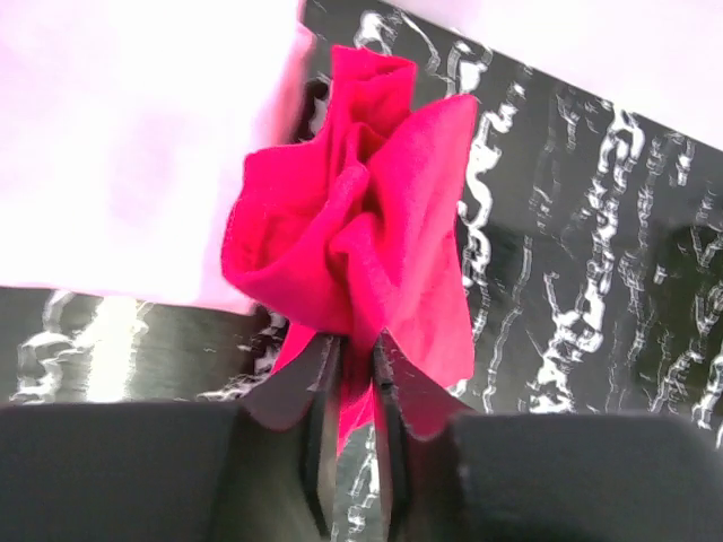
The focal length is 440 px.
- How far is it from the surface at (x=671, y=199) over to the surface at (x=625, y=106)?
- 103 millimeters.
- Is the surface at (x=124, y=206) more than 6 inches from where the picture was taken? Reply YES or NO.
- YES.
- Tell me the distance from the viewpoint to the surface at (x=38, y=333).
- 257 millimeters.
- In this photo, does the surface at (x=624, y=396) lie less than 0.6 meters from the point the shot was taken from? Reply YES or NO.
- YES.
